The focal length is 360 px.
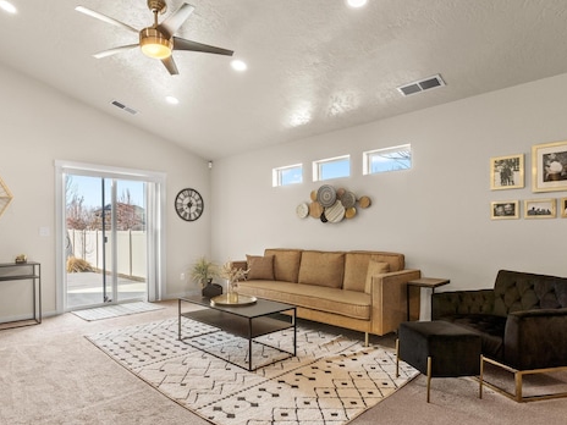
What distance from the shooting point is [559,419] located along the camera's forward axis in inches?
99.4

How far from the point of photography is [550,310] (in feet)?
9.27

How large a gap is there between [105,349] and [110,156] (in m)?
3.39

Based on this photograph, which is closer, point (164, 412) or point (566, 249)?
point (164, 412)

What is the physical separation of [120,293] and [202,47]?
4640 mm

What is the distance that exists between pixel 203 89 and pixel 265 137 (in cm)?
148

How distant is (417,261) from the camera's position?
457 centimetres

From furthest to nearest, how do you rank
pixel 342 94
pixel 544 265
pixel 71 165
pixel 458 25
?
pixel 71 165
pixel 342 94
pixel 544 265
pixel 458 25

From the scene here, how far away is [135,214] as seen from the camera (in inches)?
245

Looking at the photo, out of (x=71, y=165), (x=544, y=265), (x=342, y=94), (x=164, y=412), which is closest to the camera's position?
(x=164, y=412)

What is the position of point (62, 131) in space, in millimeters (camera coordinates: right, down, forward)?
(-3390, -1244, 5304)

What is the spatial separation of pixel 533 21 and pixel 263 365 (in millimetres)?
3598

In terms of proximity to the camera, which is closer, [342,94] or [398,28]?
[398,28]

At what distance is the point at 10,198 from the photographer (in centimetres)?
471

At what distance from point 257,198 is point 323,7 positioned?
3686mm

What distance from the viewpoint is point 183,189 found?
6.83 metres

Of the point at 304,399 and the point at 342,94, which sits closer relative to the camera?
the point at 304,399

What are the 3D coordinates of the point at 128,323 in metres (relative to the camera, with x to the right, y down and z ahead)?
(-2.13, 1.52, 4.71)

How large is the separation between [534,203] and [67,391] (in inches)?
180

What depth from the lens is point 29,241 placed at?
4.88 meters

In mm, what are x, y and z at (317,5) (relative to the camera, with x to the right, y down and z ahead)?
(260, -1703, 3113)

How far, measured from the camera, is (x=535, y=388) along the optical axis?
9.82ft

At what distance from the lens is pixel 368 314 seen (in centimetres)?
386
